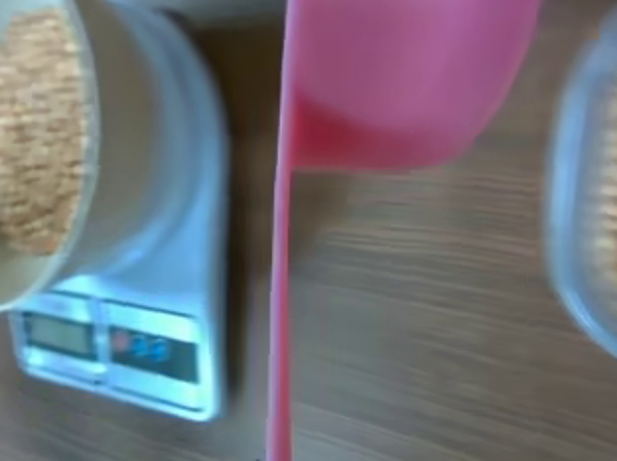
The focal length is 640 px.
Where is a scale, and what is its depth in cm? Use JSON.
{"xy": [119, 333], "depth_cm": 35.6}
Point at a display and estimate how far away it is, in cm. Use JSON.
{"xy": [58, 335], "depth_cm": 38.2}
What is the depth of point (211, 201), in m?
0.313
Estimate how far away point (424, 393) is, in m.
0.292
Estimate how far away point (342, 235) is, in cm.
30.2
